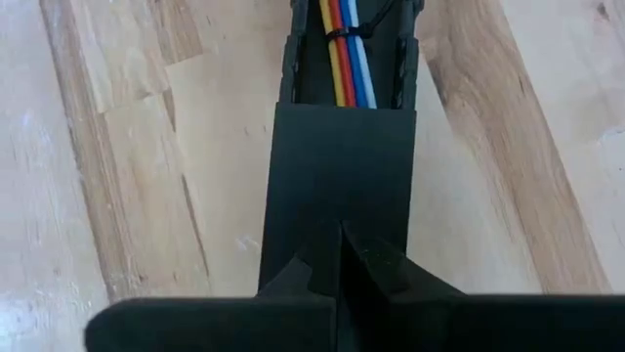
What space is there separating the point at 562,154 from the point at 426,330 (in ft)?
0.461

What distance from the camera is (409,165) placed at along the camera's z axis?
10.1 centimetres

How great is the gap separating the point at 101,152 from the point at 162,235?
0.177 ft

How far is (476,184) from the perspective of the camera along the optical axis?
0.471ft

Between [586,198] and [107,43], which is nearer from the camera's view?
[586,198]

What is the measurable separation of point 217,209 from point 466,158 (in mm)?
120

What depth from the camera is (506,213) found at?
141 millimetres

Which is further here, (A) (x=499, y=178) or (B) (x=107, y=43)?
(B) (x=107, y=43)

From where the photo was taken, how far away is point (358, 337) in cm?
8.1

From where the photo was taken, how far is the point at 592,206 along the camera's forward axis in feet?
0.453

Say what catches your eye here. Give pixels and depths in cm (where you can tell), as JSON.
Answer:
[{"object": "cables", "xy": [351, 53]}, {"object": "strip", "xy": [337, 186], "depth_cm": 10.1}]

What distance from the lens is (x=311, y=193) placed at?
0.333 feet

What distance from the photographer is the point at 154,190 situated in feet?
0.519

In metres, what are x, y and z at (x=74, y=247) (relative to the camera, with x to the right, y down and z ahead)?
(-0.117, 0.035, 0.155)

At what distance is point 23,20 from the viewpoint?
16.8 cm

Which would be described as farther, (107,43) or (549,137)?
(107,43)

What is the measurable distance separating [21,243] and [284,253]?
5.82 inches

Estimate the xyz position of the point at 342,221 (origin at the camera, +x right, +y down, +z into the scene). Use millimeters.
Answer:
(10, 14, 99)
